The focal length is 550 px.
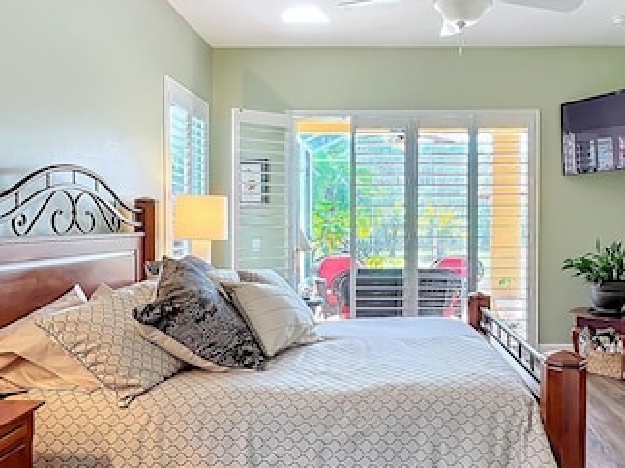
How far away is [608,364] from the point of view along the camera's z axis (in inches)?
163

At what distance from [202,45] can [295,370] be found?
3529 mm

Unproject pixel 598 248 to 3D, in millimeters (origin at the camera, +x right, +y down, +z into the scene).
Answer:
(2598, 131, 4659)

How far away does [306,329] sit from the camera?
2583 mm

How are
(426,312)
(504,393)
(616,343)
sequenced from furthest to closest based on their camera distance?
(426,312)
(616,343)
(504,393)

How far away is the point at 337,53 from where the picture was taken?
4.91 metres

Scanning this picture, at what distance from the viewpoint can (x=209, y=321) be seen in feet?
7.08

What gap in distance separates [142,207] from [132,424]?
1.80 meters

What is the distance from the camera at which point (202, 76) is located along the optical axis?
4.77 m

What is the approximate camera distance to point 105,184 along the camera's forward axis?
3.06m

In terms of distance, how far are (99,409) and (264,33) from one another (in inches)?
139

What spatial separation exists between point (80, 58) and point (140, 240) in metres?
1.02

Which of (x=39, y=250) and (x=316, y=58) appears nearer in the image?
(x=39, y=250)

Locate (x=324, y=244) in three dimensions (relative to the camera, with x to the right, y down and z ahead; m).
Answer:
(0.13, 0.09, 4.94)

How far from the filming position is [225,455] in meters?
1.82

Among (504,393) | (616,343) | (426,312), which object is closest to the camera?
(504,393)

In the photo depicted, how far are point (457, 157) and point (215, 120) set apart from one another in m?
2.21

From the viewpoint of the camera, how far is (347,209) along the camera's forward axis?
4910mm

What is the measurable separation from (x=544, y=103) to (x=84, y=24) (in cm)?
373

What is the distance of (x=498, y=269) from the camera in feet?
15.7

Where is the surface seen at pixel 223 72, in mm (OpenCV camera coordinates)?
(-764, -1452, 5016)

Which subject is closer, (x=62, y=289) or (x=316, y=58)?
(x=62, y=289)

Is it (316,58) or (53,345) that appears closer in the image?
(53,345)
